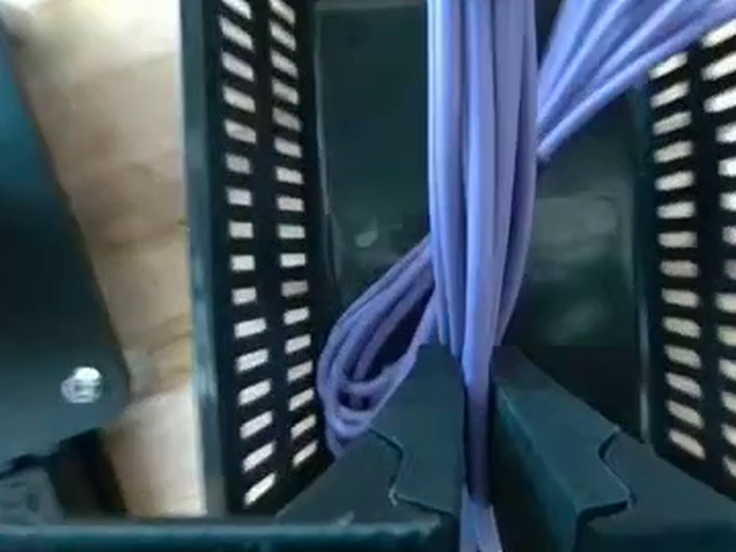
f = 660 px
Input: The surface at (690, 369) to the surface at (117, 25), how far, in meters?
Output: About 0.182 m.
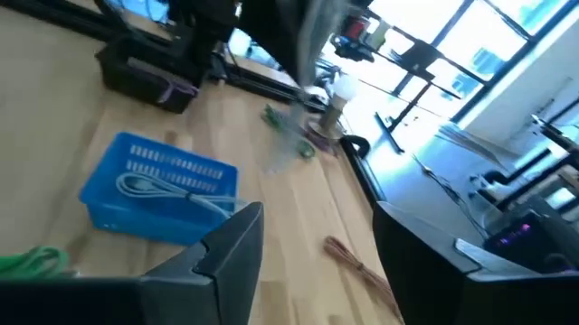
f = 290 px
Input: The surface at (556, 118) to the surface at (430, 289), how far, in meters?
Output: About 3.876 m.
